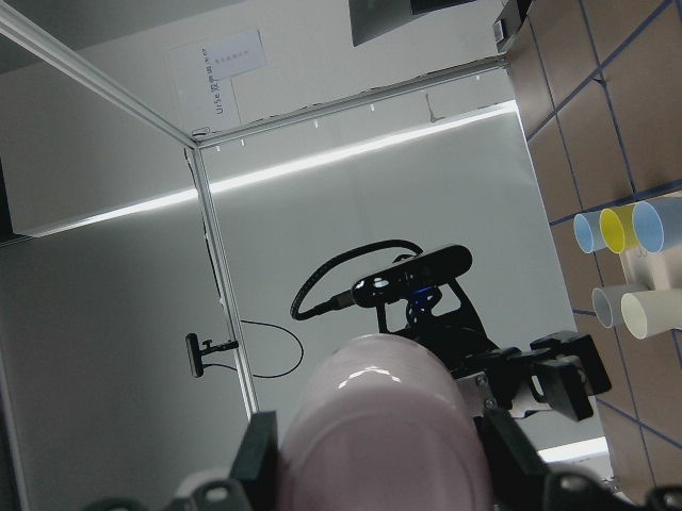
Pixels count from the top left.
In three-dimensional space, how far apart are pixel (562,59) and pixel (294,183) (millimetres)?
The direct distance between pixel (562,59) and pixel (294,183) works out to 1506 mm.

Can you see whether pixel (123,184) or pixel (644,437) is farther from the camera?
Of the two, pixel (123,184) and pixel (644,437), the farther is pixel (123,184).

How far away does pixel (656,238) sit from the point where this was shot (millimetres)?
In this image, the depth of pixel (656,238) is roughly 723 mm.

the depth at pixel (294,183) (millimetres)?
The estimated depth of pixel (294,183) from the camera is 2361 mm.

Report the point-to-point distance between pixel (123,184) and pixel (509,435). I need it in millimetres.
distance from pixel (123,184) to pixel (509,435) is roughly 2804 mm

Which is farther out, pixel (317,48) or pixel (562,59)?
Of pixel (317,48) and pixel (562,59), the camera is farther from pixel (317,48).

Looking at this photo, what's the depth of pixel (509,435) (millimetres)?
The distance between the lens and pixel (509,435) is 132 mm.

